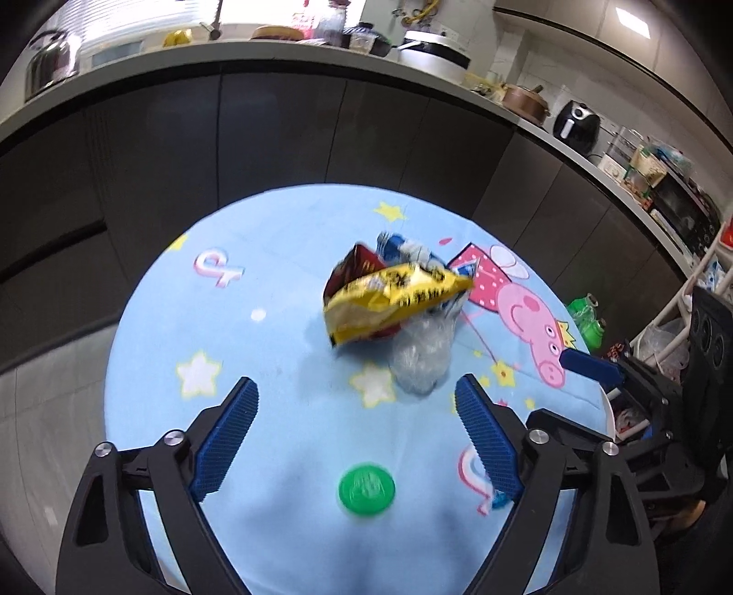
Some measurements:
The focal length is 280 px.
Operator: Determine whether the yellow wrapper at pixel <383, 298> is narrower than 9 cm.
Robot: yes
Operator: Looking at this photo, what's the depth of the yellow wrapper at pixel <383, 298>? Tell me briefly.
Robot: It's roughly 18.2 cm from the lens.
